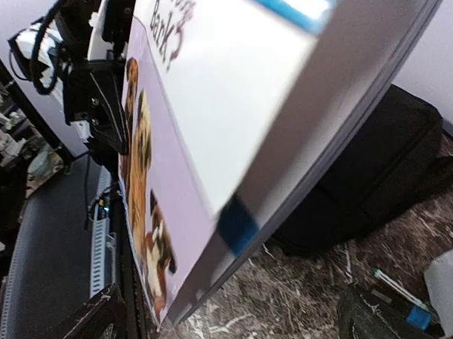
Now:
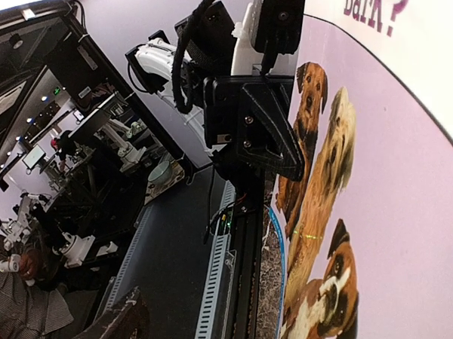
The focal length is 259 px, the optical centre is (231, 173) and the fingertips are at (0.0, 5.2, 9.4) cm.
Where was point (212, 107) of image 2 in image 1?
[67, 90]
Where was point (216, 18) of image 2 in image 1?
[90, 1]
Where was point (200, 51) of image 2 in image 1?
[69, 32]
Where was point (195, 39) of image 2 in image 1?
[66, 20]
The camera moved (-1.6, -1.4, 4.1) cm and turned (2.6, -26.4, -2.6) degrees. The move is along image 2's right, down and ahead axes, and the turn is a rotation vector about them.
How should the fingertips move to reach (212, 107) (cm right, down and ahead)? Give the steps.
Same point in image 1: (67, 90)
Lens distortion: too large to triangulate
Depth by eye: about 19.9 cm
Right of the camera = (x - centre x) * depth / focal length = (212 - 231) * 19.9 / 259 = -1.5 cm
Down from the camera = (y - centre y) * depth / focal length = (107 - 173) * 19.9 / 259 = -5.1 cm
From the fingertips = (right, down, depth) - fingertips = (-1.5, -5.1, 19.9) - (0.0, 5.2, 9.4) = (-1.5, -10.3, 10.5) cm
Is that point where the fingertips would close? no
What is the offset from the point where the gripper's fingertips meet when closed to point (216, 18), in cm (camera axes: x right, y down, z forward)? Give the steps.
Same point in image 1: (90, 1)
Lens distortion: too large to triangulate
Depth by eye: about 21.8 cm
Right of the camera: about -1.5 cm
Down from the camera: about -14.9 cm
From the fingertips = (right, down, depth) - fingertips = (-1.5, -14.9, 21.8) - (0.0, 5.2, 9.4) = (-1.5, -20.1, 12.4) cm
Is that point where the fingertips would close? no
